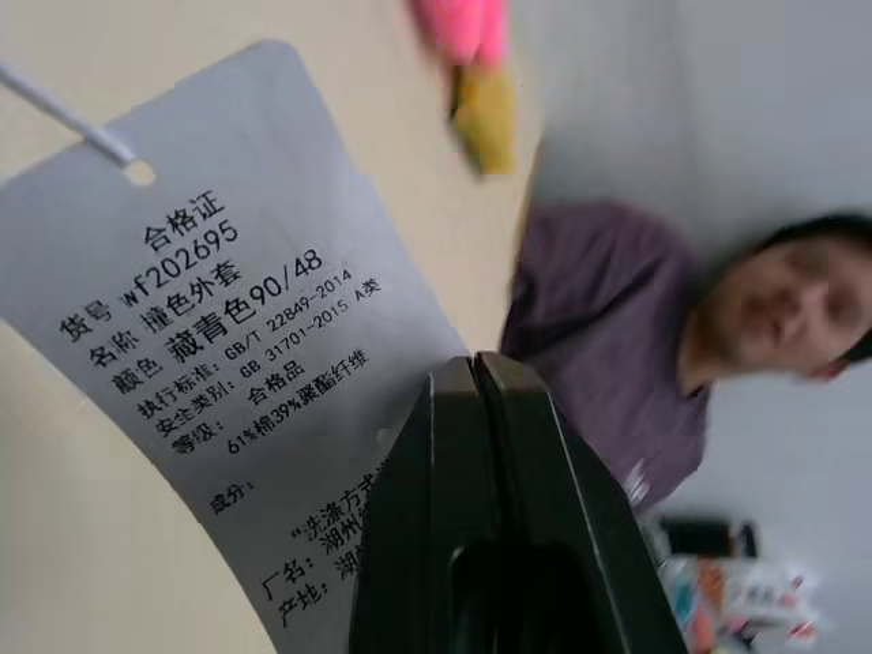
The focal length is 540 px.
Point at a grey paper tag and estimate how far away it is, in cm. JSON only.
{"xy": [237, 305], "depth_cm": 8.8}
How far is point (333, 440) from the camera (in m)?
0.093
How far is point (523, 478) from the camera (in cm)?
6.4
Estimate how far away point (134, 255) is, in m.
0.082
